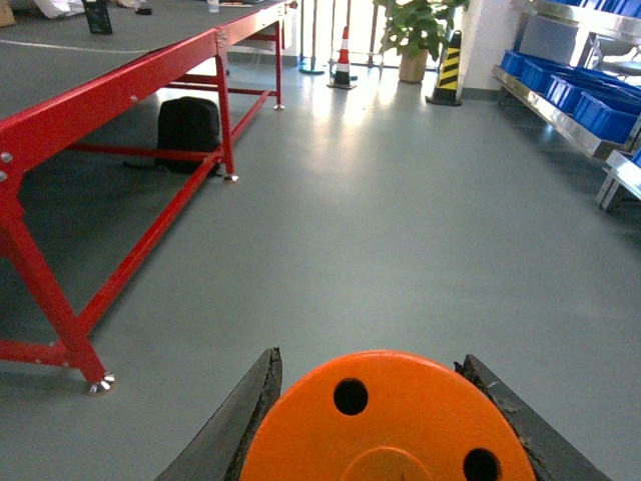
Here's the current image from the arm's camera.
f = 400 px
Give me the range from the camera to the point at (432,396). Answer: Roughly 6.5 centimeters
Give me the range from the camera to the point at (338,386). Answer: Roughly 6.7 centimeters
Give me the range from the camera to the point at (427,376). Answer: Roughly 6.6 centimeters
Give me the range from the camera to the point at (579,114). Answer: Roughly 251.4 centimeters
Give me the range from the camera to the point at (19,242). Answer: Roughly 84.6 centimeters
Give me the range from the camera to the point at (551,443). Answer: Roughly 6.8 centimeters
